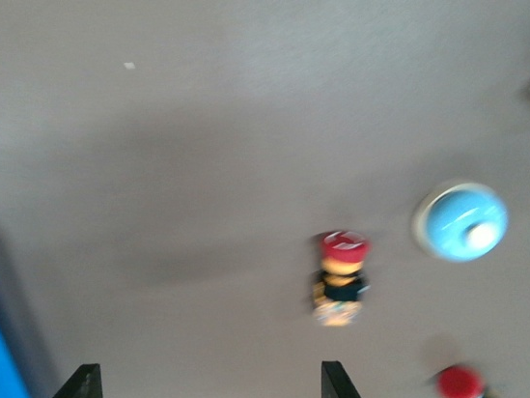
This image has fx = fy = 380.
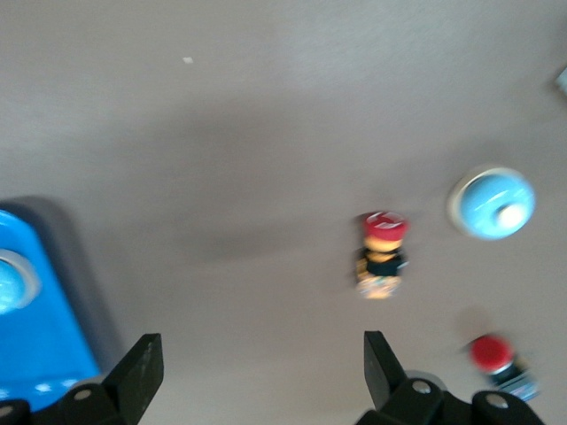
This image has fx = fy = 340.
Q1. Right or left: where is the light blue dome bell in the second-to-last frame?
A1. right

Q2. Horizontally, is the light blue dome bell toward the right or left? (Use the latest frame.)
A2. right

